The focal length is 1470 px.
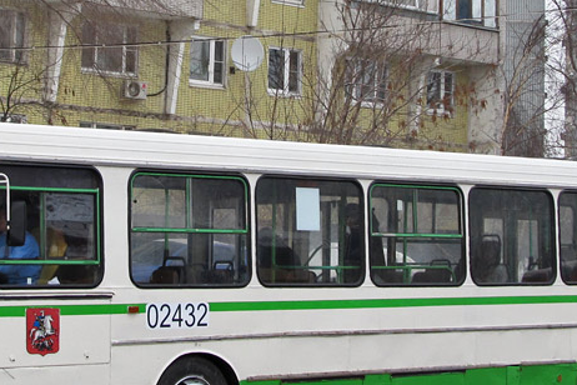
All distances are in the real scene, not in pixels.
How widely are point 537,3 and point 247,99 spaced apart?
44.7 meters

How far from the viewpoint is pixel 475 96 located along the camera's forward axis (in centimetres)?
4888

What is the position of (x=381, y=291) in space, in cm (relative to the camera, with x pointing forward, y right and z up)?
(1330, 84, -90)

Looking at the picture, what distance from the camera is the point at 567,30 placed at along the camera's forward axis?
1420 inches

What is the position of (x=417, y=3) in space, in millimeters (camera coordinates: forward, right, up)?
(42850, 3769, 5519)

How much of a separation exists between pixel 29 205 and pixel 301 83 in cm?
2705

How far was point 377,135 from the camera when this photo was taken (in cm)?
3120

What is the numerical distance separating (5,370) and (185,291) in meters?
1.78

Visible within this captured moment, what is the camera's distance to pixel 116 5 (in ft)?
90.7

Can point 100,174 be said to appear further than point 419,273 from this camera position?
No

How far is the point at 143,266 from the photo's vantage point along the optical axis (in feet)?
38.3

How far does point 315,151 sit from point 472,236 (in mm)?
2116

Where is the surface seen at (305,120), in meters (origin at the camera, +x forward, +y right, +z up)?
(30.32, 0.35, 1.48)

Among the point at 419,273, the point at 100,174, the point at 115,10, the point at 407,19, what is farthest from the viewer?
the point at 407,19

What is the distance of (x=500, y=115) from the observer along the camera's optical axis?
43859mm

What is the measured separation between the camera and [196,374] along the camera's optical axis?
12.0 meters

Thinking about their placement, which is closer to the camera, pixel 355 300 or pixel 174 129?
pixel 355 300

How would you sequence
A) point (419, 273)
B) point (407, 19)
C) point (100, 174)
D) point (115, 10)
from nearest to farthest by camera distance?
point (100, 174), point (419, 273), point (115, 10), point (407, 19)

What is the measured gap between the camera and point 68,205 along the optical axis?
1129 centimetres

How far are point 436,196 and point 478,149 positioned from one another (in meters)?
34.9

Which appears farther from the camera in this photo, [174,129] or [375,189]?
[174,129]

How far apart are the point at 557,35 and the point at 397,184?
2434 centimetres

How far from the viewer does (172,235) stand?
468 inches
